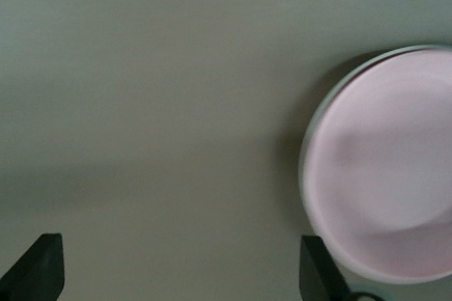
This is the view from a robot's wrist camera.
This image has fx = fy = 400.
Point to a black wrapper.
black wrapper not visible
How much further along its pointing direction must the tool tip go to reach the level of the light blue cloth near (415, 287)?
no light blue cloth visible
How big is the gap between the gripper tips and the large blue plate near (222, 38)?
not in the image
